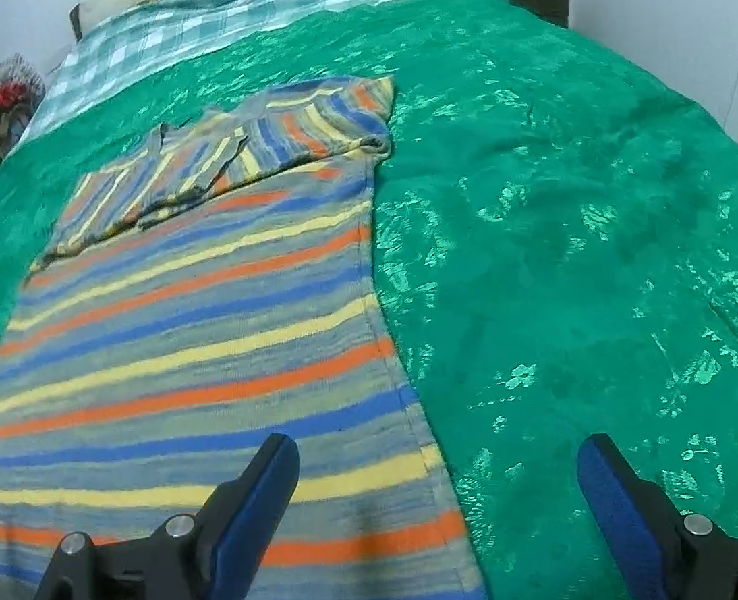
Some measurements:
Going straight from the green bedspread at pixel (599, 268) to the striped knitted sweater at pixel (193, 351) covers 22 cm.
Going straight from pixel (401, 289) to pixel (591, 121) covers 22 cm.
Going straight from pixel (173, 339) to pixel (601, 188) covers 28 cm.
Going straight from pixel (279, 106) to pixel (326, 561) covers 43 cm.
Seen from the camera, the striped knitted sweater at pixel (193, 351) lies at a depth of 22 cm.
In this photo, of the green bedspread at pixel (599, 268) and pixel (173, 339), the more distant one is pixel (173, 339).
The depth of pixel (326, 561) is 13 cm.
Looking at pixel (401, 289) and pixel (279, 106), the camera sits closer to pixel (401, 289).
